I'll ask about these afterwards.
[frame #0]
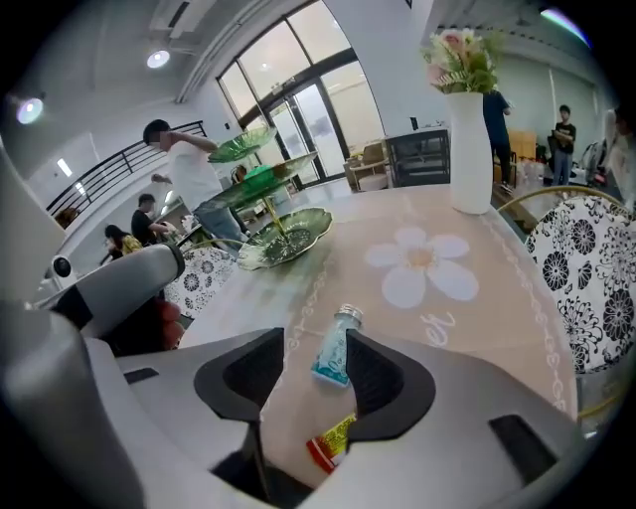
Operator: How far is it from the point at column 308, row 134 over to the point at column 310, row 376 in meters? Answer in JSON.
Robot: {"estimate_m": 4.20}
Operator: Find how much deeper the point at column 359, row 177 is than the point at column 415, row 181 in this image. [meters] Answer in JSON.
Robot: {"estimate_m": 0.51}
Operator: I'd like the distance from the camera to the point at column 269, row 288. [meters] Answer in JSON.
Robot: {"estimate_m": 0.29}
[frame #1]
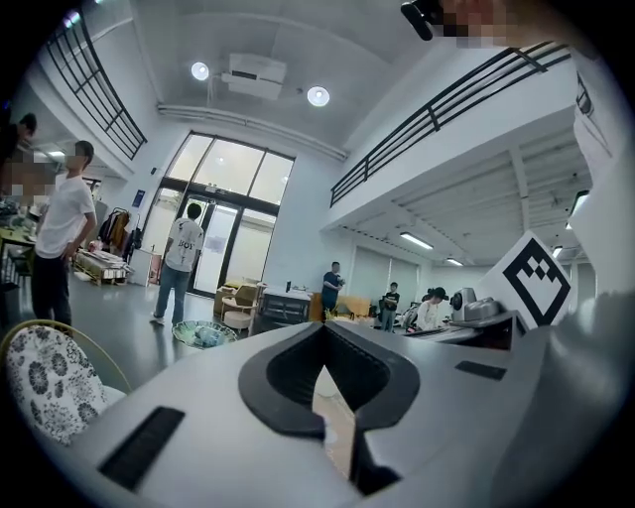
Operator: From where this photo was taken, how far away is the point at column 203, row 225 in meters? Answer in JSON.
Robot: {"estimate_m": 3.16}
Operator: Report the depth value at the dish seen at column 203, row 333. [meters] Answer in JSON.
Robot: {"estimate_m": 0.30}
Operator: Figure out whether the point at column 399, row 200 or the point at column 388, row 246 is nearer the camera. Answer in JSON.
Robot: {"estimate": "point at column 399, row 200"}
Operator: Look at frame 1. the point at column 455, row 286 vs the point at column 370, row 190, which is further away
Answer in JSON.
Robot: {"estimate": "point at column 455, row 286"}
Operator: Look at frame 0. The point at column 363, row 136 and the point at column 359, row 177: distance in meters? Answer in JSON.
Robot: {"estimate_m": 1.37}
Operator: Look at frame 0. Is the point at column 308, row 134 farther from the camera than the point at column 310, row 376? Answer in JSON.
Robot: {"estimate": true}
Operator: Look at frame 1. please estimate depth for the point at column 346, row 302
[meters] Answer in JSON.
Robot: {"estimate_m": 4.05}
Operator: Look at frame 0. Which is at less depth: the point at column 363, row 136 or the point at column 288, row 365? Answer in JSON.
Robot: {"estimate": "point at column 288, row 365"}
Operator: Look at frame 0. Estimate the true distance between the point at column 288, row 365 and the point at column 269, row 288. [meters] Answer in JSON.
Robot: {"estimate_m": 0.15}
